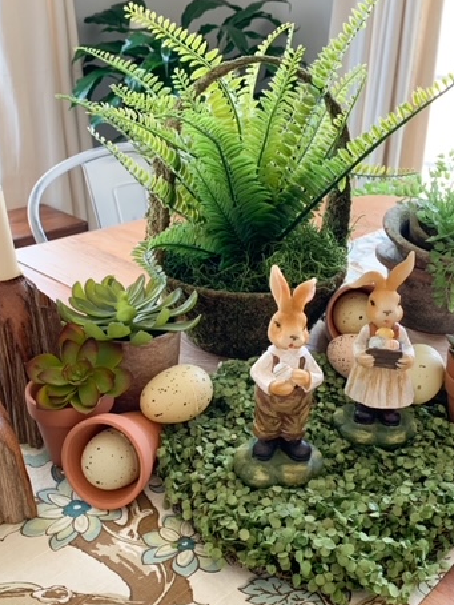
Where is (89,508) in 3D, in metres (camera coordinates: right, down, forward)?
(-0.14, 0.21, 0.65)

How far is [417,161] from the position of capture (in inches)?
94.7

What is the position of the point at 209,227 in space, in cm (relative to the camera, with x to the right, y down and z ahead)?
(-2, -10, 80)

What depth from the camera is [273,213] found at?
80 centimetres

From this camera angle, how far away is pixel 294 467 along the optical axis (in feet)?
1.98

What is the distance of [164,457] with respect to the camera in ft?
2.14

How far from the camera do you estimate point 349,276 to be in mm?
1165

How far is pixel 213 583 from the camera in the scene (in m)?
0.56

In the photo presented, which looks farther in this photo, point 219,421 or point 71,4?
point 71,4

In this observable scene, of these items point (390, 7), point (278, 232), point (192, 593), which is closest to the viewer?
point (192, 593)

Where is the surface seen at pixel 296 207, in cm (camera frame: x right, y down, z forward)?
(9, -12, 80)

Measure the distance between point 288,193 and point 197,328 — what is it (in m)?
0.22

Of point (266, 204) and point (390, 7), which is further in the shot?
point (390, 7)

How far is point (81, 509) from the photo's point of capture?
2.11ft

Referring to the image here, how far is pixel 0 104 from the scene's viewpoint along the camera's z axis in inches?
93.3

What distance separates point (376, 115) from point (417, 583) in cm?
216

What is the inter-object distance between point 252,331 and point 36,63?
195 cm

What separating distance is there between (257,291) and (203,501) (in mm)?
304

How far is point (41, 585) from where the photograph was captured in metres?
0.55

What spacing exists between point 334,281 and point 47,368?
1.29ft

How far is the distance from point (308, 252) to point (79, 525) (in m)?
0.44

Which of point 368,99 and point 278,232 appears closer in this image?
point 278,232

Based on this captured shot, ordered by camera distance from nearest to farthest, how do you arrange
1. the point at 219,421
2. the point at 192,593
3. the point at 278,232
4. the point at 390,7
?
the point at 192,593 < the point at 219,421 < the point at 278,232 < the point at 390,7
